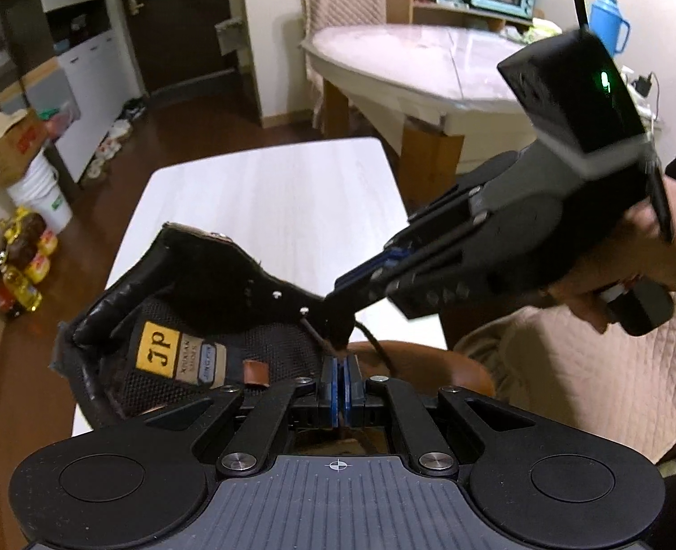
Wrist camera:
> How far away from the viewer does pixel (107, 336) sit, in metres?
0.156 metres
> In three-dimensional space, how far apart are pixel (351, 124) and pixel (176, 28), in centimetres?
226.3 centimetres
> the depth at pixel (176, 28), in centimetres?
200.4 centimetres
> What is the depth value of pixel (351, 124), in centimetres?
116.1 centimetres
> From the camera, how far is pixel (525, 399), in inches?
23.5 inches
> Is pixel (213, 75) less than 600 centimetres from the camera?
Yes
